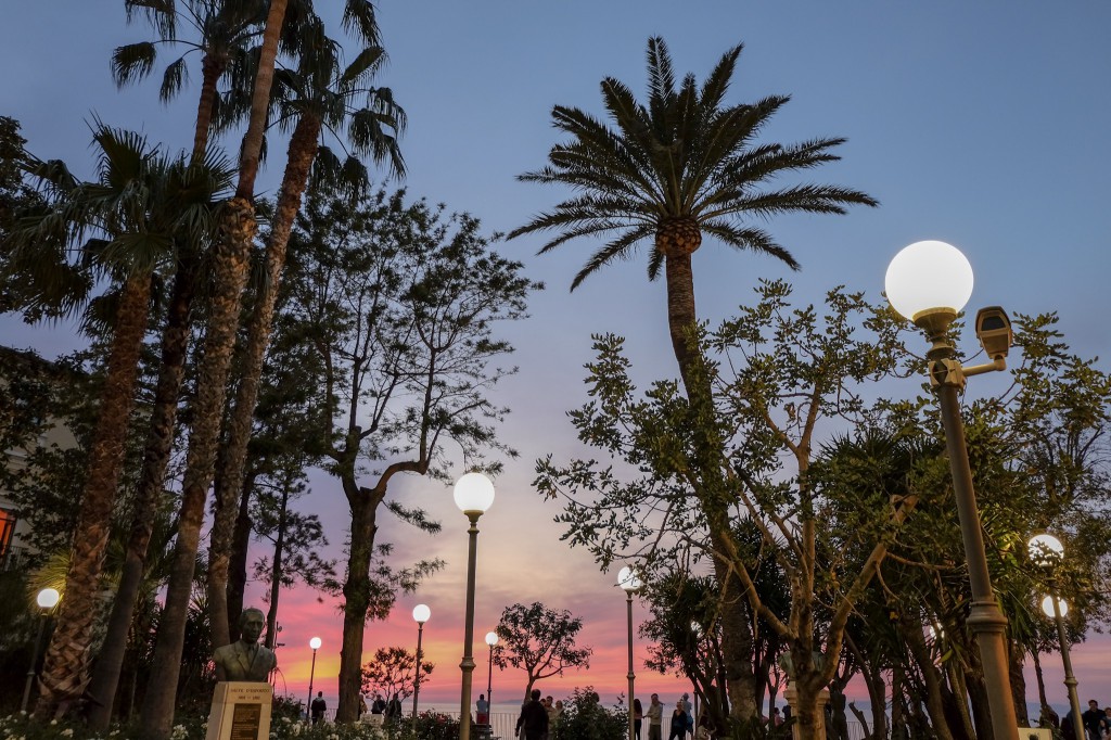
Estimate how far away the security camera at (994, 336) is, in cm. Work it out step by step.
Edges: (994, 306), (994, 359)
Real size ≈ 33.4 cm
Size in pixels = 359 - 306 = 53 px
Focal length ≈ 810 px
Distance from the camera = focal length · real size / size in pixels = 810 · 33.4 / 53 = 510.5 cm
